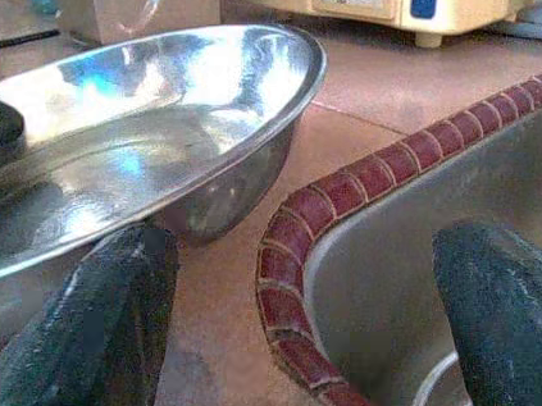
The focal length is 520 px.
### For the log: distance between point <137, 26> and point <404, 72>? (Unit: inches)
7.9 in

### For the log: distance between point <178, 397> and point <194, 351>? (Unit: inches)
0.6 in

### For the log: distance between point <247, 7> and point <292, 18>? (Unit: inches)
2.5 in

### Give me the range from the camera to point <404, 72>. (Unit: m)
0.340 m

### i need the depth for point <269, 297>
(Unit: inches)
6.2 in

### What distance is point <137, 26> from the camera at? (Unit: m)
0.387 m

